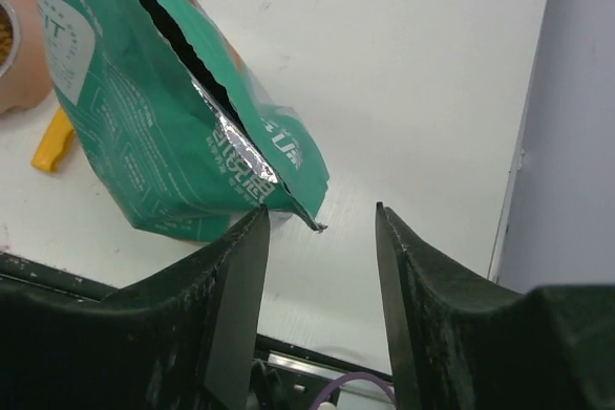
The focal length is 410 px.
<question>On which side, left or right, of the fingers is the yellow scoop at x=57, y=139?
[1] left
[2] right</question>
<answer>[1]</answer>
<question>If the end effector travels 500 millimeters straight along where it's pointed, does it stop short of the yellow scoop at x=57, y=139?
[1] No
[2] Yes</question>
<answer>[1]</answer>
